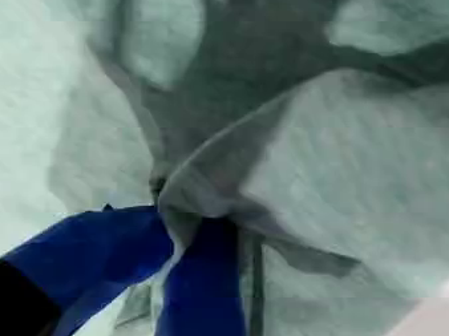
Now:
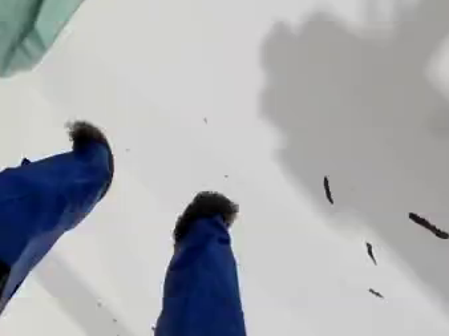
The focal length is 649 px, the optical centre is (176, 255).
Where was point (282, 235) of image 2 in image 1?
out of view
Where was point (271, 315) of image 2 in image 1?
out of view
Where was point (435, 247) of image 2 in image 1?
out of view
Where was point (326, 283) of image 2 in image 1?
out of view
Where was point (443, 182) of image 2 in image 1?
out of view
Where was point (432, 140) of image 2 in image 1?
out of view
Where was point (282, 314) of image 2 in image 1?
out of view
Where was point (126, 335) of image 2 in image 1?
out of view
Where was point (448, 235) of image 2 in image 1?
out of view
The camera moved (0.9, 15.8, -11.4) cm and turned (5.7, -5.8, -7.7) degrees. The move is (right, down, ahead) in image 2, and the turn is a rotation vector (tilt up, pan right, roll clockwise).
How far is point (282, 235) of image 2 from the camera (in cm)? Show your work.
Match in image 1: out of view, so can't triangulate
Estimated depth ≈ 26.8 cm
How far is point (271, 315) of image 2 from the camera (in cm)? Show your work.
Match in image 1: out of view, so can't triangulate
Estimated depth ≈ 28.3 cm
